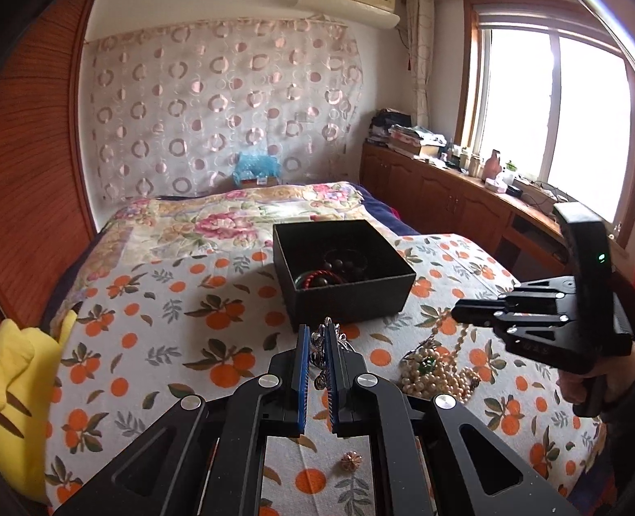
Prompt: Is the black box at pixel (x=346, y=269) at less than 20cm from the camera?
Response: nope

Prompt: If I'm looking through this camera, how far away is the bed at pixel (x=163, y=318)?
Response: around 23cm

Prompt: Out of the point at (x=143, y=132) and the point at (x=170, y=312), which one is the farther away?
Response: the point at (x=143, y=132)

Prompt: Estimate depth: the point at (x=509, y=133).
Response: around 130cm

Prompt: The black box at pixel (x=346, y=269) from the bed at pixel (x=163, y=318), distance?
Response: around 22cm

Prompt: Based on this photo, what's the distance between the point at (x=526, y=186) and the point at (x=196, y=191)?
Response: around 244cm

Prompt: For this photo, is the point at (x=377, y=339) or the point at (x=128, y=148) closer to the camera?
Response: the point at (x=377, y=339)

